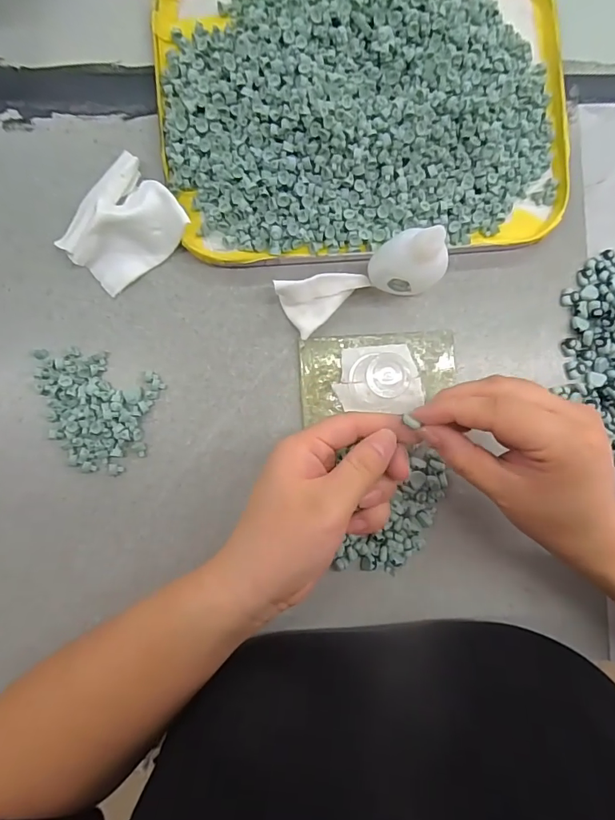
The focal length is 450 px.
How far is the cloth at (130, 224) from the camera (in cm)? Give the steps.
Edge pixels: (165, 187), (90, 272)
Actual span ≈ 7.5 cm
Apparent span = √((165 - 90)² + (272 - 187)²) = 113 px
Distance = focal length · actual span / apparent span = 450 · 7.5 / 113 = 29.9 cm
